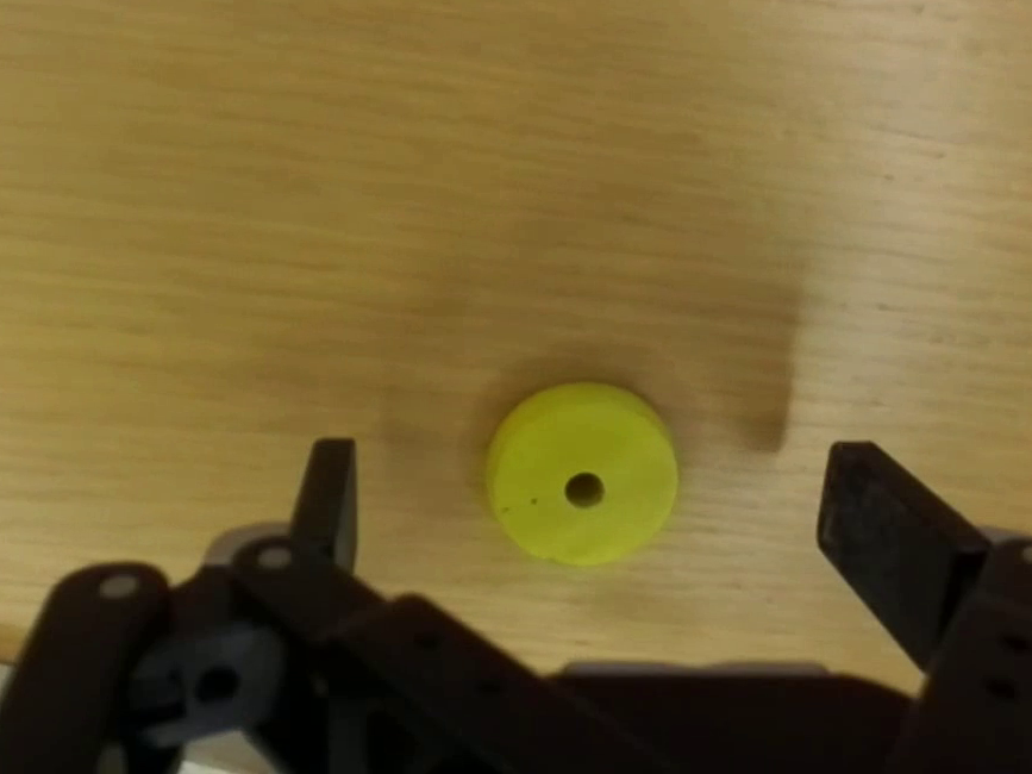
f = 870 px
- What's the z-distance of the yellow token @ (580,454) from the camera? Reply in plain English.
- The camera sees the yellow token @ (580,454) at a depth of 163 millimeters.
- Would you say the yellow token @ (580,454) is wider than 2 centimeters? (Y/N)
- Y.
